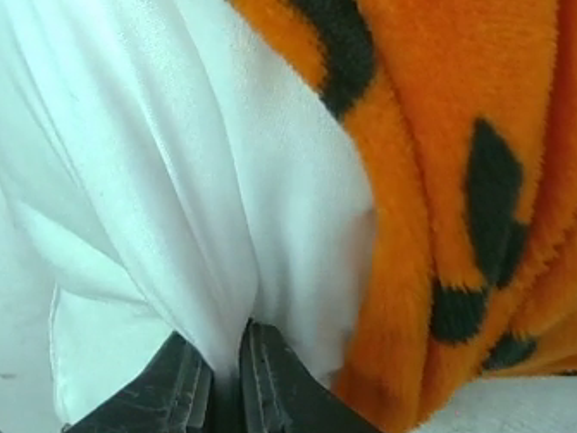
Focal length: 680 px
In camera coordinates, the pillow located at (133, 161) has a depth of 11.6 cm.
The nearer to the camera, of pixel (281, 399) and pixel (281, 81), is pixel (281, 399).
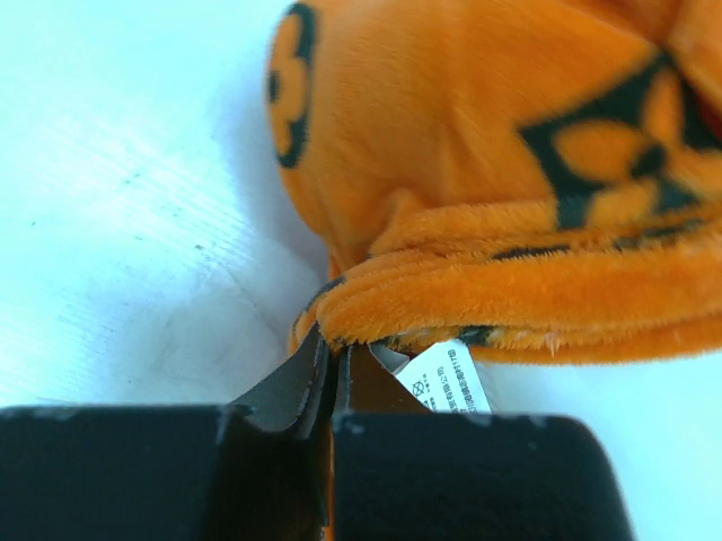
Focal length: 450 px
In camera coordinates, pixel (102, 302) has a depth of 21.8 cm.
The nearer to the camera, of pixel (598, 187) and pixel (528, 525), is pixel (528, 525).
